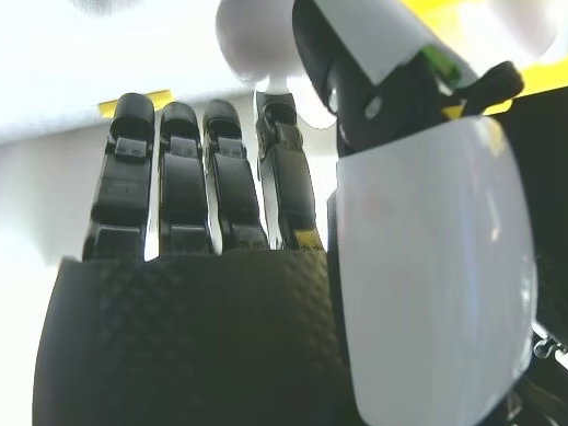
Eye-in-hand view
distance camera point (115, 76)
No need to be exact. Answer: That's 23 centimetres.
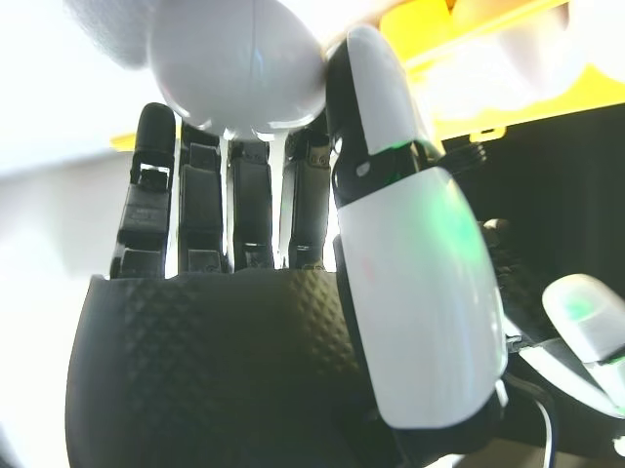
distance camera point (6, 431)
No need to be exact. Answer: That's 30 centimetres.
